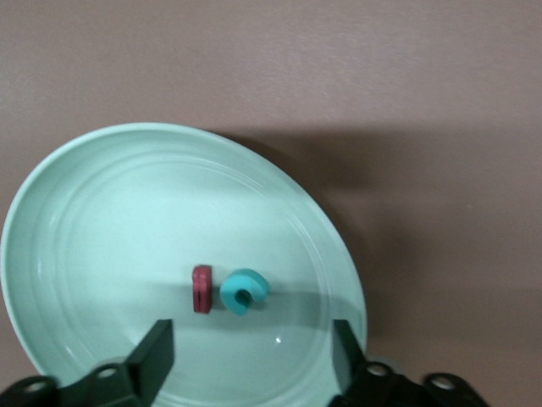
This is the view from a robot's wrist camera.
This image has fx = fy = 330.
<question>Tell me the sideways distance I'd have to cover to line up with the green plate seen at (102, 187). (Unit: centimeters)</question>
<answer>It's 7.9 centimeters to the left.</answer>
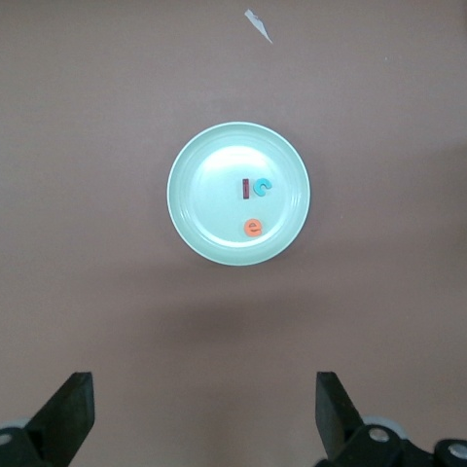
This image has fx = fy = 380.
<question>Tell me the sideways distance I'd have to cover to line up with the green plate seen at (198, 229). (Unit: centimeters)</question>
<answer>It's 3.4 centimeters to the left.</answer>
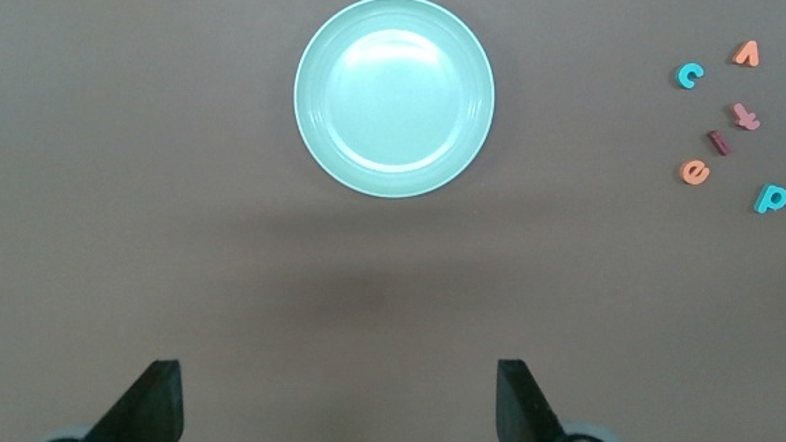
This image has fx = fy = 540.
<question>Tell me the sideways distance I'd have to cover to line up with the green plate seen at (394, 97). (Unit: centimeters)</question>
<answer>It's 3.0 centimeters to the right.</answer>
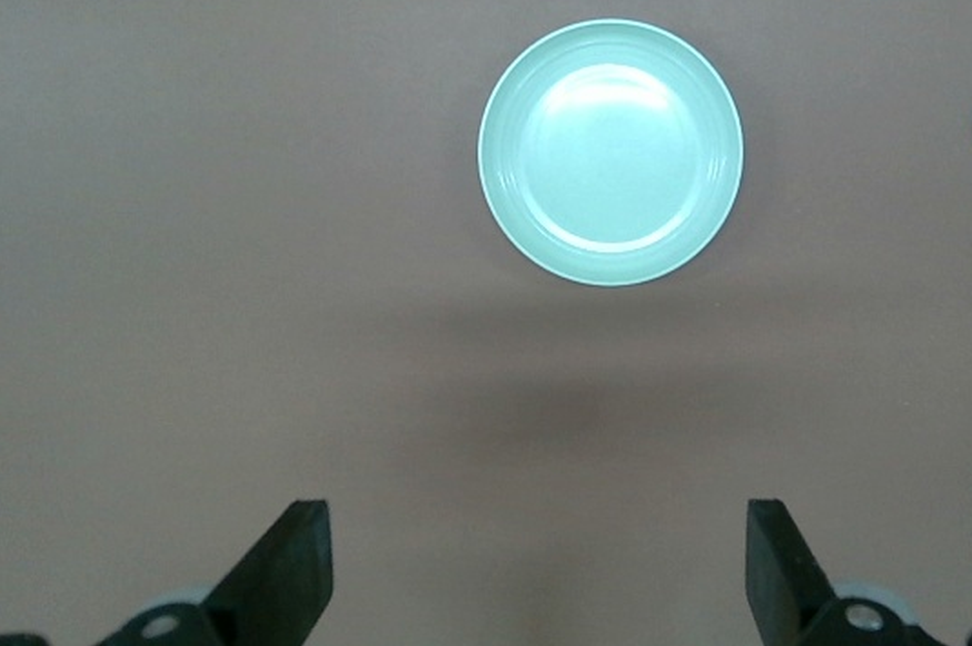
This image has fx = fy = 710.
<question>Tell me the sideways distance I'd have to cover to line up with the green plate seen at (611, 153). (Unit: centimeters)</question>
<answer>It's 3.0 centimeters to the right.</answer>
